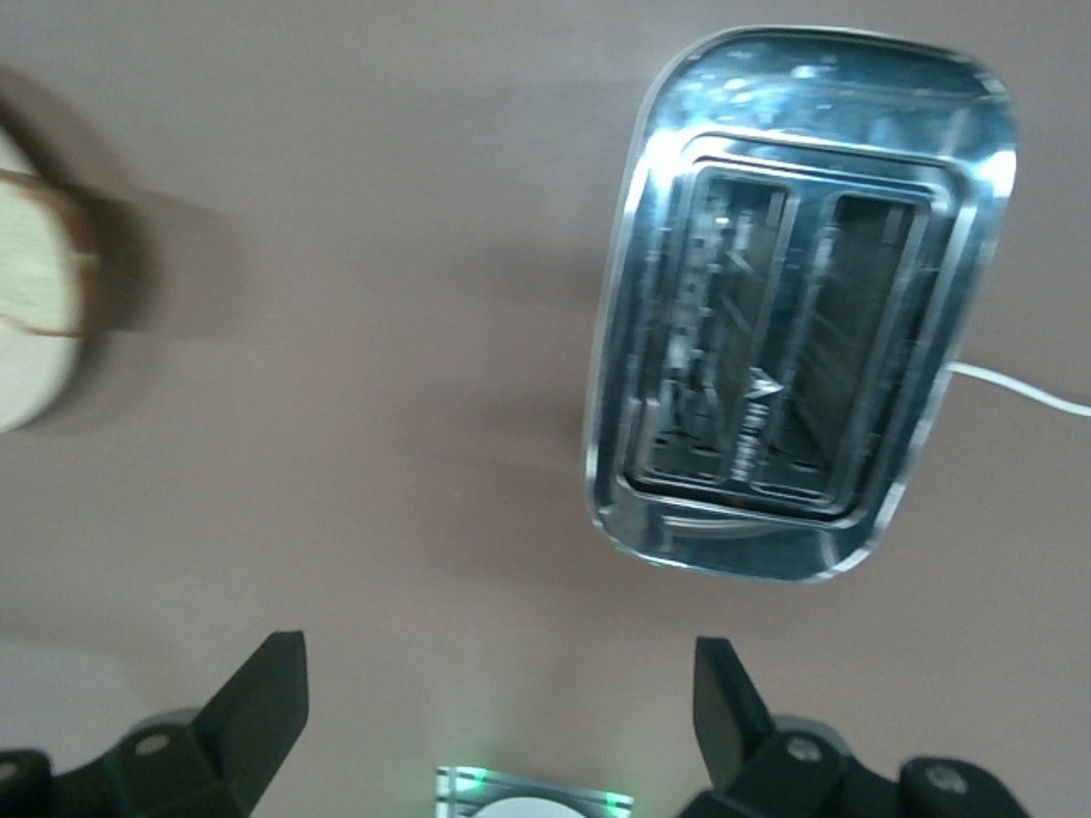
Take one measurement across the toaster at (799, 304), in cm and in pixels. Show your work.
Real span ≈ 15.4 cm
Edges: (609, 270), (962, 334)
Apparent span = √((962 − 609)² + (334 − 270)²) = 359 px
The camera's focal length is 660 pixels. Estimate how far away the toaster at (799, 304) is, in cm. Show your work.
Depth = focal length × real span ÷ apparent span = 660 × 15.4 ÷ 359 = 28.3 cm
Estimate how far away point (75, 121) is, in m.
0.483
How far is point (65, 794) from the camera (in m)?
0.101
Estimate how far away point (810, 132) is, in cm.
25.9
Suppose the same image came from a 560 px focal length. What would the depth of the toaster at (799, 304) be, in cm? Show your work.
Depth = focal length × real span ÷ apparent span = 560 × 15.4 ÷ 359 = 24.0 cm
